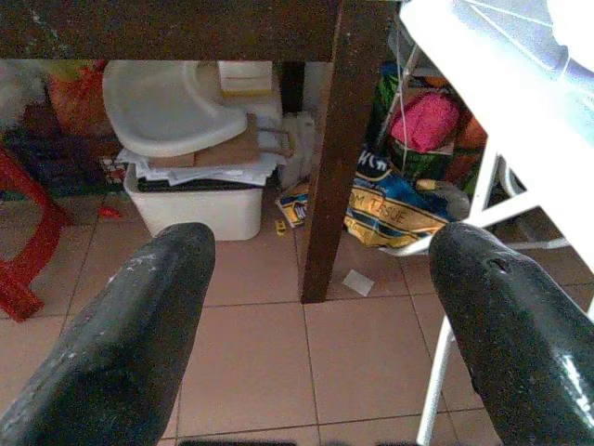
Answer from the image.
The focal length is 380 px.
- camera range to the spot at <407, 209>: 83.6 centimetres
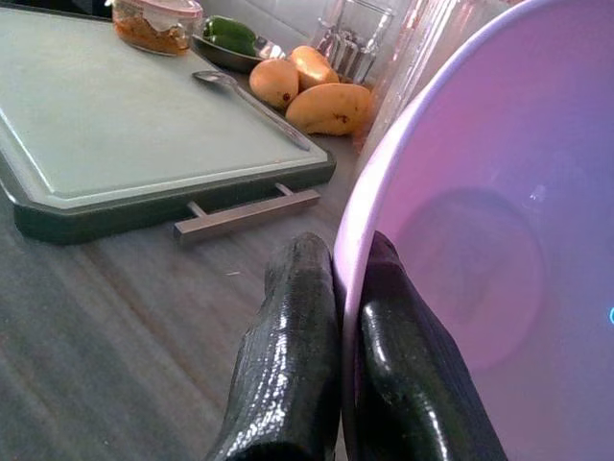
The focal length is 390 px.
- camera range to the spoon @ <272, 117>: 41.9 centimetres
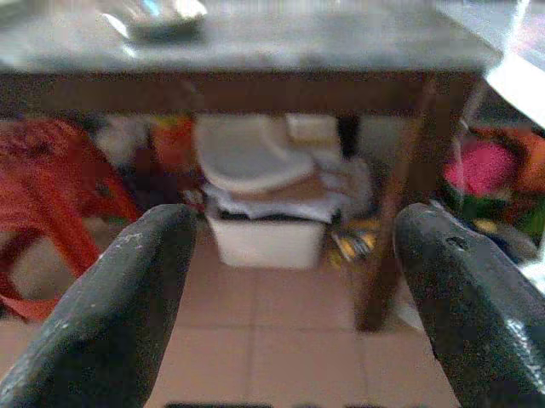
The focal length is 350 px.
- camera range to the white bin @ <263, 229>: 92.4 centimetres
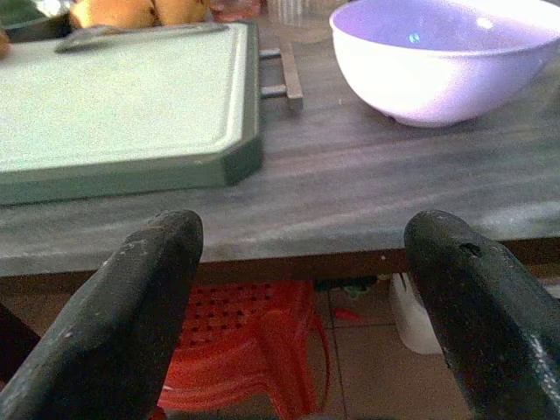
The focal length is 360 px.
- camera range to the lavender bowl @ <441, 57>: 17.5 centimetres
